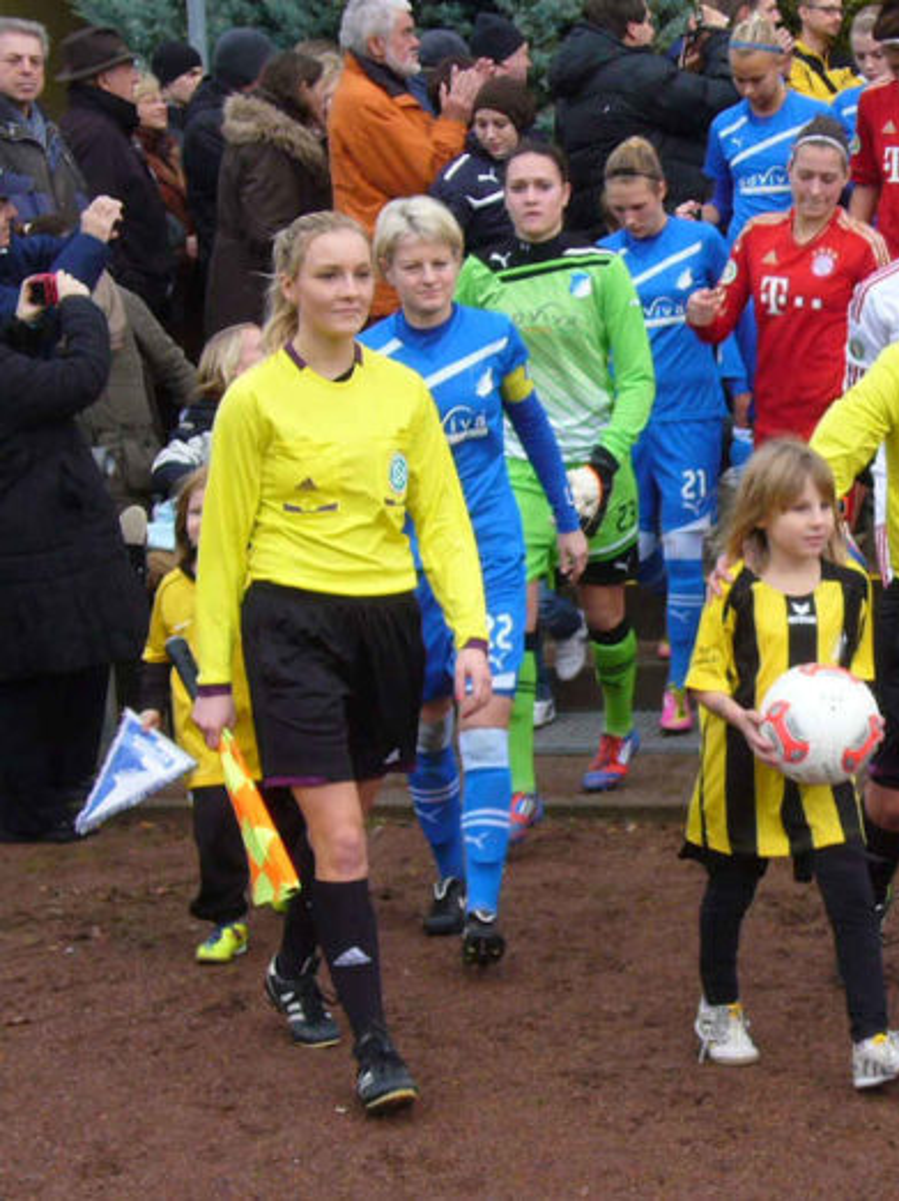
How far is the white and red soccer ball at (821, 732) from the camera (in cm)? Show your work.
Edges: (761, 724), (883, 724)
True span ≈ 28.3 cm
Span in the image = 883 − 761 = 122 px
Focal length ≈ 4410 px
Distance = focal length × true span / span in the image = 4410 × 28.3 / 122 = 1023.0 cm
